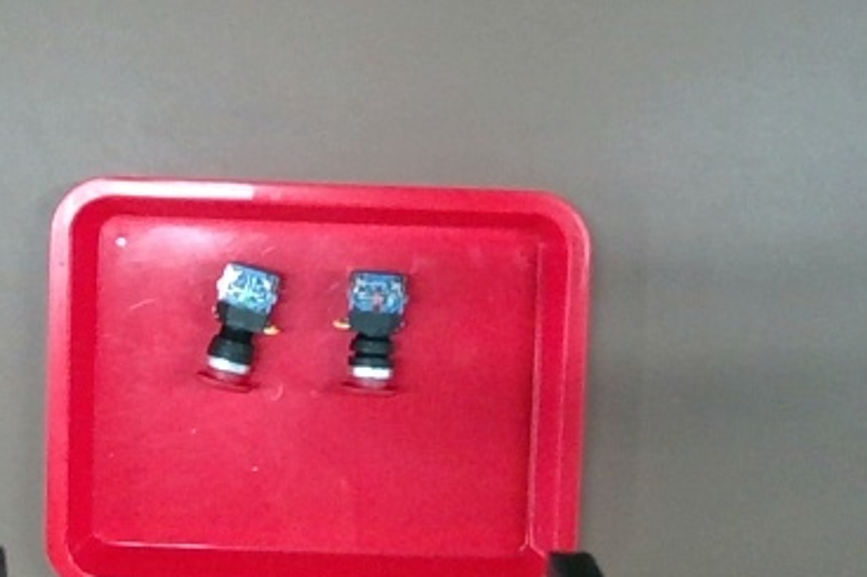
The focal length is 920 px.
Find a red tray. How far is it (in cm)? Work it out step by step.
Pixel: (293, 488)
Edge pixels: (51, 385), (581, 402)
Size in pixels = √((581 - 51)² + (402 - 385)²) = 530 px
Real size ≈ 33.1 cm
Distance from the camera = focal length · real size / size in pixels = 920 · 33.1 / 530 = 57.5 cm
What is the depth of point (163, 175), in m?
0.590
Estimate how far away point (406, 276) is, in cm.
59.1
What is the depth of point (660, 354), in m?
0.601
